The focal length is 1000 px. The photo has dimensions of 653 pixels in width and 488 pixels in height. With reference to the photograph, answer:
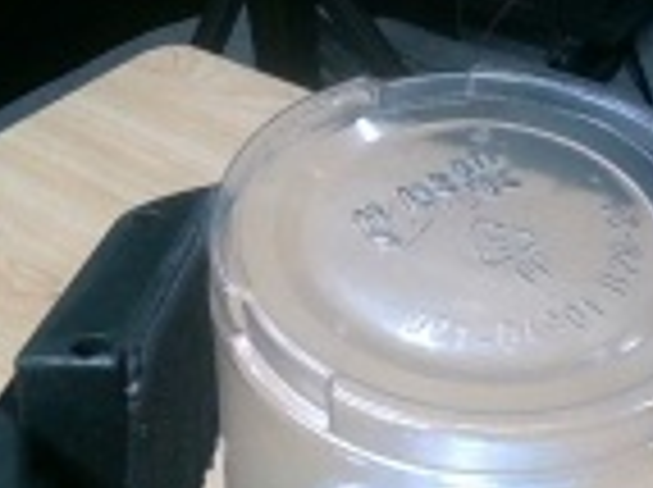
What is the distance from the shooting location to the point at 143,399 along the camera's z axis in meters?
0.07

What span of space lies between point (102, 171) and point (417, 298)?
474mm

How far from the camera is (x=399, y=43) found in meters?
1.69

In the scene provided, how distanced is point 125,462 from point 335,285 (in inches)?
0.91

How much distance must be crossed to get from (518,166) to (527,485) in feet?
0.10

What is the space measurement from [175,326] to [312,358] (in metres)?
0.01

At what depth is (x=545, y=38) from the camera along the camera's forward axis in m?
1.64

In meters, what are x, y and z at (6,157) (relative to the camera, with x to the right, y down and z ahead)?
(-0.176, -0.048, 0.557)

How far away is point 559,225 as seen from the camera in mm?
90

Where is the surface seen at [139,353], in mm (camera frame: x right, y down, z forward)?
(-13, 8, 72)

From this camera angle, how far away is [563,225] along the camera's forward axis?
9.0 cm

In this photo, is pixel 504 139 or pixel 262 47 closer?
pixel 504 139

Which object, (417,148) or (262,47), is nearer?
(417,148)

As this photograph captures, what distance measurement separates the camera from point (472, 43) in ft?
5.50

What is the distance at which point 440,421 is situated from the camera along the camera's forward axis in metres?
0.08

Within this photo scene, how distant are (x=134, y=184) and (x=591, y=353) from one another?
464 mm

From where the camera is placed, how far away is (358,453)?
0.08m

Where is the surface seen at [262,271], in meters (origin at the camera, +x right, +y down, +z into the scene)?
(-0.005, 0.002, 0.086)

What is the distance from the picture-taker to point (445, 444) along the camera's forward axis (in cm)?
7.6
